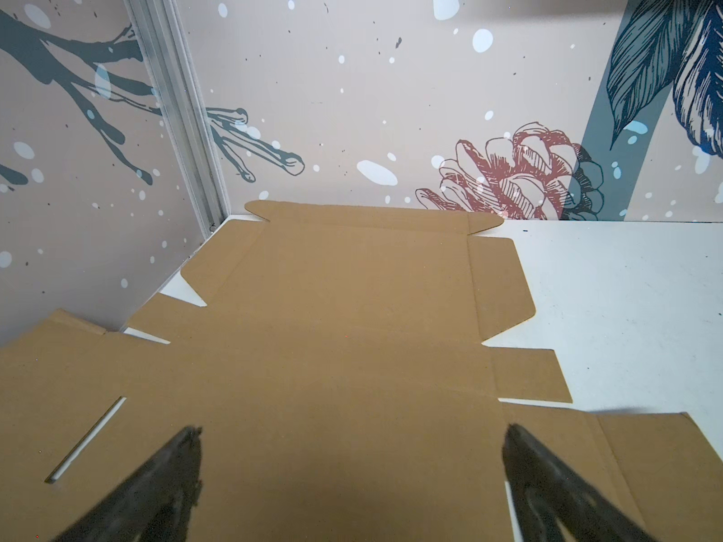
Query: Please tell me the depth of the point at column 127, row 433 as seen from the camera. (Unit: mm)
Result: 209mm
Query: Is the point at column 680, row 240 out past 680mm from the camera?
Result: Nope
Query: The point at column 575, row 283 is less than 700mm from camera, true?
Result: Yep
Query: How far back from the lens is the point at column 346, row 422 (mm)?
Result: 214mm
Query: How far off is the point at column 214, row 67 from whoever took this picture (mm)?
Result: 403mm
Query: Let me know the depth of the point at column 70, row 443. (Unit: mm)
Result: 204mm
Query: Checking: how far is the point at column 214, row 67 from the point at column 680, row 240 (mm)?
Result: 632mm
